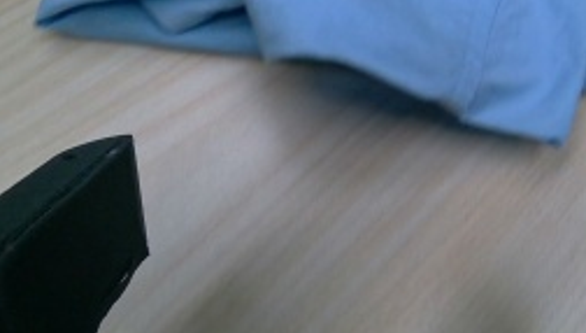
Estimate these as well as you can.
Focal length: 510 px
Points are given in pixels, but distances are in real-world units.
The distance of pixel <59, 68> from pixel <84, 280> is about 9.2 centimetres.
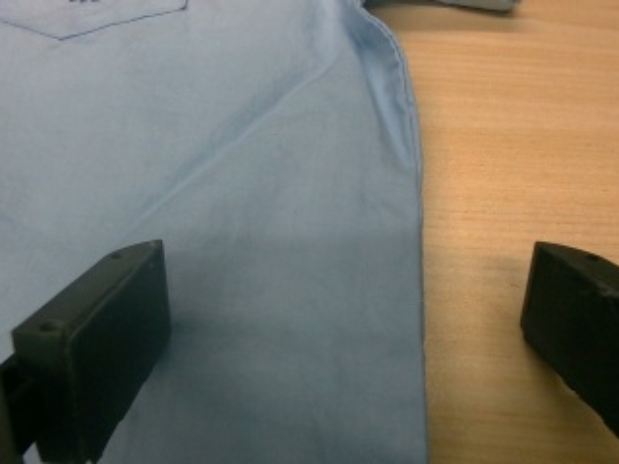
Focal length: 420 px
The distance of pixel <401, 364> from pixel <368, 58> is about 9.7 centimetres.
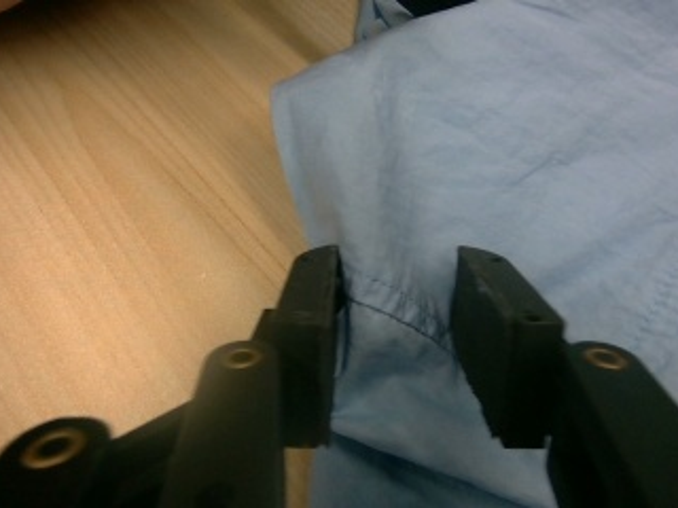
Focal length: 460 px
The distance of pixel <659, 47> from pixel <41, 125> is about 18.8 centimetres.
